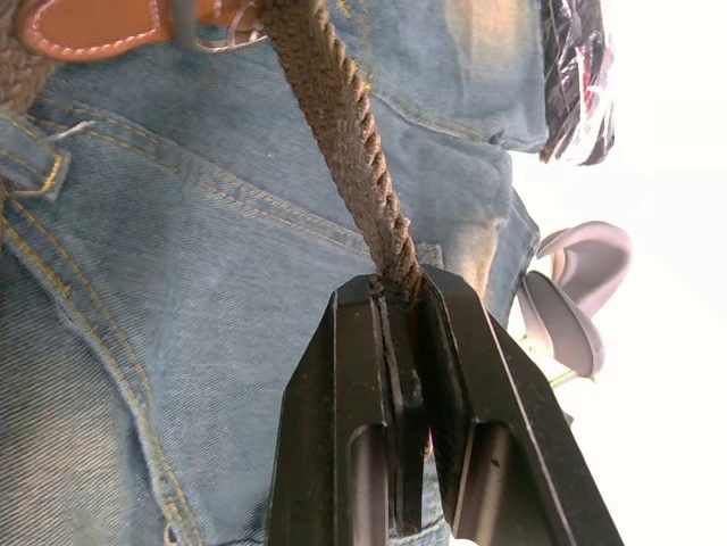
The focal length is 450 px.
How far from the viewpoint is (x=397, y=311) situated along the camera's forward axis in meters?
0.079

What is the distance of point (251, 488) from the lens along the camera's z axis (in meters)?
0.200

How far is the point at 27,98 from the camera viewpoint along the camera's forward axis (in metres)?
0.116

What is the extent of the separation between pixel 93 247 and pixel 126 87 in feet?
0.176

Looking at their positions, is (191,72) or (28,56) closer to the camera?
(28,56)

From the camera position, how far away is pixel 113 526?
15.0cm

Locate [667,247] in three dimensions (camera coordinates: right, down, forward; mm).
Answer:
(348, -25, 509)

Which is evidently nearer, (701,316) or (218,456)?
(218,456)

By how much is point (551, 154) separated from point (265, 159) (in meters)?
0.396

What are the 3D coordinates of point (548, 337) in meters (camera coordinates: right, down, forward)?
(0.182, 0.067, 0.440)

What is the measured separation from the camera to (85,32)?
11.8 centimetres

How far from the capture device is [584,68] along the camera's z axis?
487mm

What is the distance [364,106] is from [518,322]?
411mm

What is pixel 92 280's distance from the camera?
140 millimetres

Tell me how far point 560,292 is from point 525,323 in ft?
0.156

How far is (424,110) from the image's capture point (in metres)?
0.292

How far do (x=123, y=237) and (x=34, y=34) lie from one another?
6.1 centimetres

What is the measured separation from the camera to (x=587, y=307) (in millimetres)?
521

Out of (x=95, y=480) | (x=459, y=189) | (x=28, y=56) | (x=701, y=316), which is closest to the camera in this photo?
(x=28, y=56)

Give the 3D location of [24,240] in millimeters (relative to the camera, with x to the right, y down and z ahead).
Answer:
(-96, -8, 126)

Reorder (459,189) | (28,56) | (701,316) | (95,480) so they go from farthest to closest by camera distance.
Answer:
(701,316)
(459,189)
(95,480)
(28,56)

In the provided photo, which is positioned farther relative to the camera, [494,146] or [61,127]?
[494,146]

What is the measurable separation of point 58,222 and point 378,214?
0.341ft
